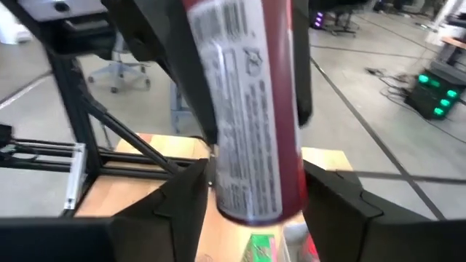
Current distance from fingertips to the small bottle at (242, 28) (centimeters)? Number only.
6.5
